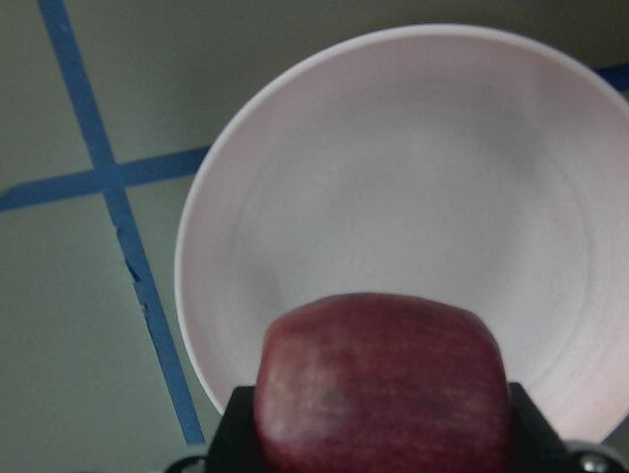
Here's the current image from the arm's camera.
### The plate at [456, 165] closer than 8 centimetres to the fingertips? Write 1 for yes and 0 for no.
0

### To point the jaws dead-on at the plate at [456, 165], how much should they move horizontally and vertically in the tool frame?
It's 3.4 centimetres right and 7.0 centimetres up in the gripper's frame.

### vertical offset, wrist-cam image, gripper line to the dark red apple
1.9 centimetres up in the wrist view.

